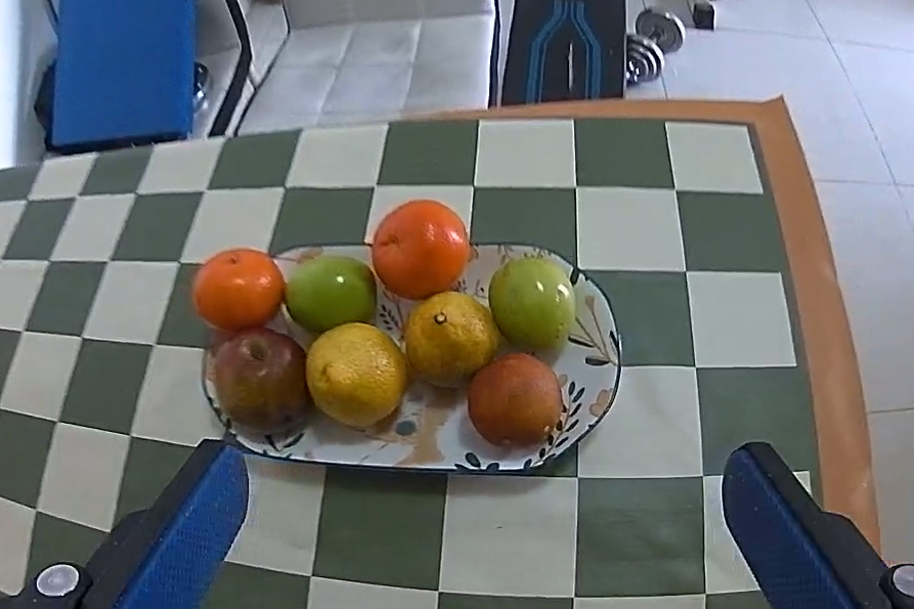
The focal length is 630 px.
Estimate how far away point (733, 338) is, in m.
0.41
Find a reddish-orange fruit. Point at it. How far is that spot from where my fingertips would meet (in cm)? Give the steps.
Where the fingertips would meet: at (487, 446), depth ≈ 12.9 cm
Reddish-orange fruit: at (422, 245), depth ≈ 38.5 cm
Forward = object depth − fingertip depth = 38.5 − 12.9 = 25.6 cm
Right of the fingertips ≈ -3.8 cm
Down from the fingertips ≈ -5.3 cm
Total distance = √(forward² + right² + down²) = √(25.6² + (-3.8)² + (-5.3)²) = 26.4 cm
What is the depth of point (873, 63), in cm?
161.1
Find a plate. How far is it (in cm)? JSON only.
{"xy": [427, 434], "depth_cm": 38.6}
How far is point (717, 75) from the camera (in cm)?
159.2
